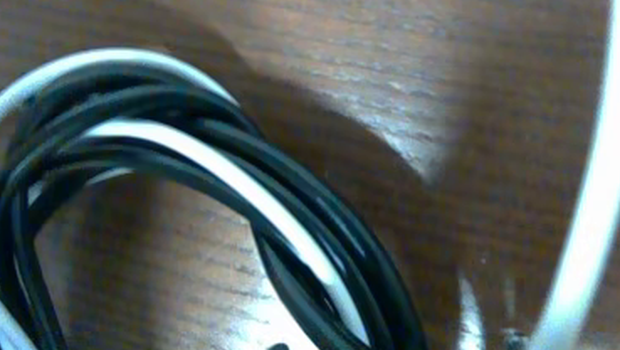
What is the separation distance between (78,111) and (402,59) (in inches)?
2.37

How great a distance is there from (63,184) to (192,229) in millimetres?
26

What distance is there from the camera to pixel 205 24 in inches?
4.32

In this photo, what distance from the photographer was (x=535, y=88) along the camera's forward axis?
0.294 ft

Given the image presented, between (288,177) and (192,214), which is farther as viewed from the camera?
(192,214)

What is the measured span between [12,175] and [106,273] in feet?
0.10

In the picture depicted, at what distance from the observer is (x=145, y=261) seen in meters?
0.12

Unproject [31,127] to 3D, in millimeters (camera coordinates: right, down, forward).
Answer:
(-53, -9, 115)

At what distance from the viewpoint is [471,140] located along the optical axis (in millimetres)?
95

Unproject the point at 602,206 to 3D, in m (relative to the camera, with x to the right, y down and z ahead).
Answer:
(0.051, 0.005, 0.088)

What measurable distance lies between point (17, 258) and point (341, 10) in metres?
0.08

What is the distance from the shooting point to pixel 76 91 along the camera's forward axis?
112 mm

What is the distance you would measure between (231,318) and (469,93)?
0.07 meters

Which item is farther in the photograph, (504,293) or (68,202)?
(68,202)

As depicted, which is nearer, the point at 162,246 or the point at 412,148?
the point at 412,148

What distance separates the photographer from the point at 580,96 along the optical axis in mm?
87

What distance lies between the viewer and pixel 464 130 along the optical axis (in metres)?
0.10

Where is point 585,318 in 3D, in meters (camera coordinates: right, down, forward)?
(0.050, 0.026, 0.092)

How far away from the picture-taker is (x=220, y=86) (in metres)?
0.11

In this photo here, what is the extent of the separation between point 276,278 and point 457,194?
1.41 inches

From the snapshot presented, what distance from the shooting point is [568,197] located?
0.09 meters
